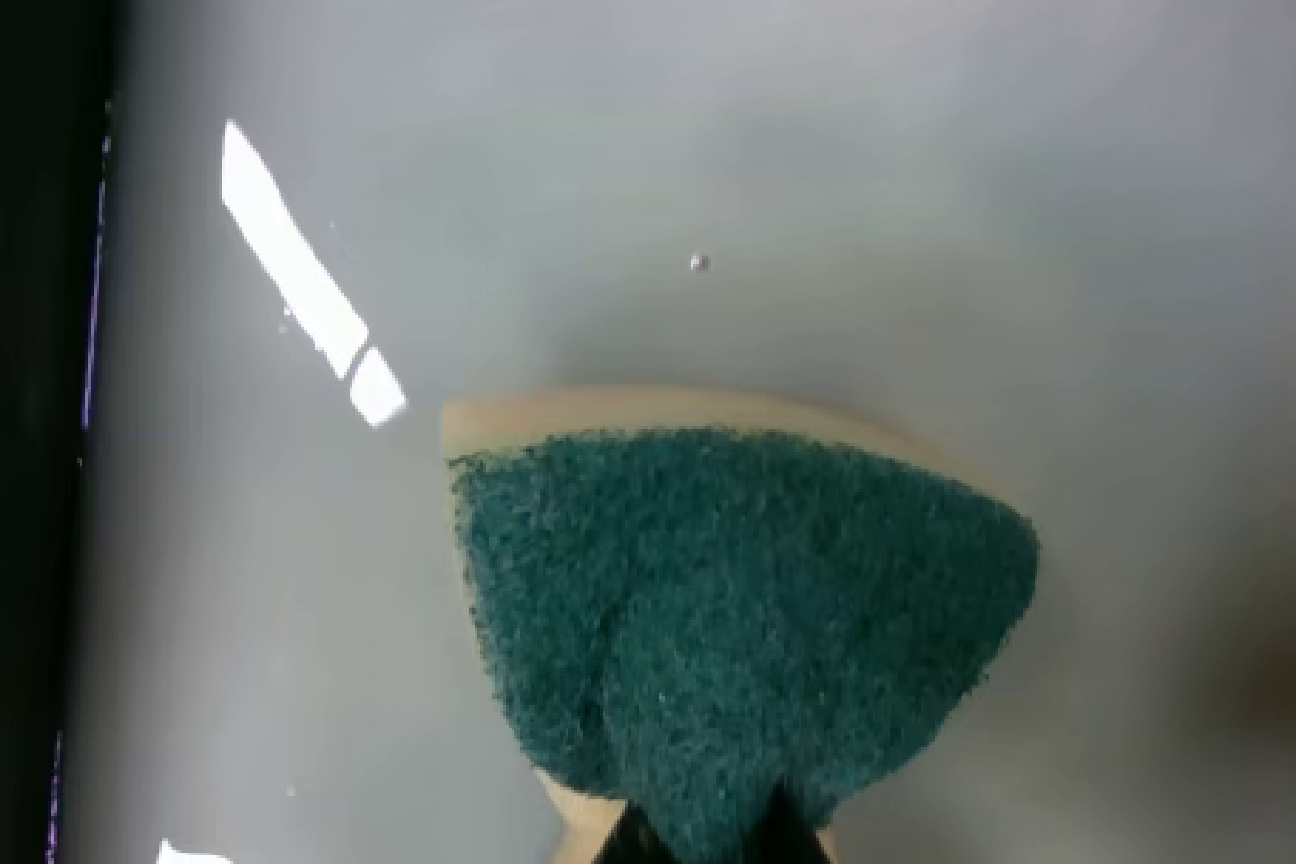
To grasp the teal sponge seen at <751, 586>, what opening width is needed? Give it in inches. 2.1in
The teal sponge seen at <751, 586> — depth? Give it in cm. 9.2cm
